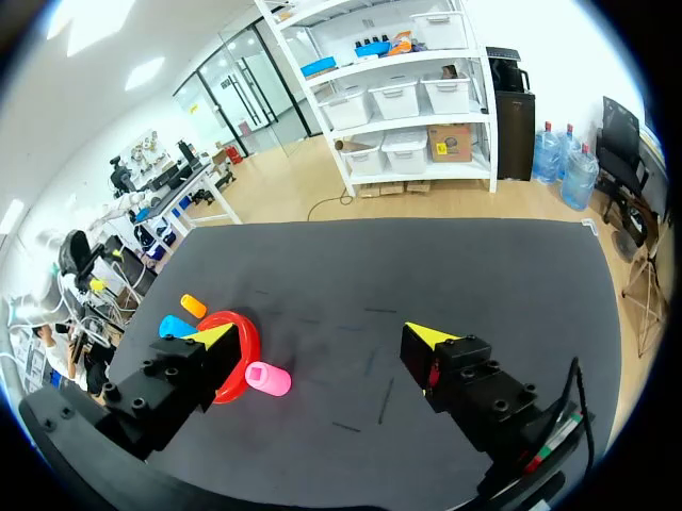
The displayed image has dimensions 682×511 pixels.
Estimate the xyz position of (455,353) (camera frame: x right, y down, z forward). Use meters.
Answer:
(0.044, 0.037, 0.063)

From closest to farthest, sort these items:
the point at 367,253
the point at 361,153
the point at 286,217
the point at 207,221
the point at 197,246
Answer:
the point at 367,253 < the point at 197,246 < the point at 361,153 < the point at 286,217 < the point at 207,221

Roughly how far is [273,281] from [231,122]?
4.61 meters

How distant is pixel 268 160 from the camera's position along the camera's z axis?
3.52 m

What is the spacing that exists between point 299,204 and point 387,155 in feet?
3.06

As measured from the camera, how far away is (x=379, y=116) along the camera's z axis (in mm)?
1228

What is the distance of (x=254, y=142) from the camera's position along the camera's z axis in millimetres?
3896

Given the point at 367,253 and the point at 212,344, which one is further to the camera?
the point at 367,253

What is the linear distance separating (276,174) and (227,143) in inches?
90.93

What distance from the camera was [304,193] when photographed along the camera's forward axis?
2.20 meters

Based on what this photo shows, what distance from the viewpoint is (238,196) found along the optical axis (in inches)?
114.98

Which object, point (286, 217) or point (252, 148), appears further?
point (252, 148)

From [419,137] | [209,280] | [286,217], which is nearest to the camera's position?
[209,280]

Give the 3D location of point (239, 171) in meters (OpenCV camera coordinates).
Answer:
(-1.649, -1.432, 3.795)

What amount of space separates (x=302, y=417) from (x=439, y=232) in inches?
13.47

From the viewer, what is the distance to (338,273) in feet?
1.20

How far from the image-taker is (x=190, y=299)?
0.40 metres

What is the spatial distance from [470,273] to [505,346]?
0.389ft

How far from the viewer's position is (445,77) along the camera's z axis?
0.89 metres

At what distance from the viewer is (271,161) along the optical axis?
338.4 centimetres

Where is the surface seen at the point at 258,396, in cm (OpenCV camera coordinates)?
(-10.0, 21.3, 26.3)

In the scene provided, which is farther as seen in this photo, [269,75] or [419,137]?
[269,75]

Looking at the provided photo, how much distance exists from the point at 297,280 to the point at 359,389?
0.707ft
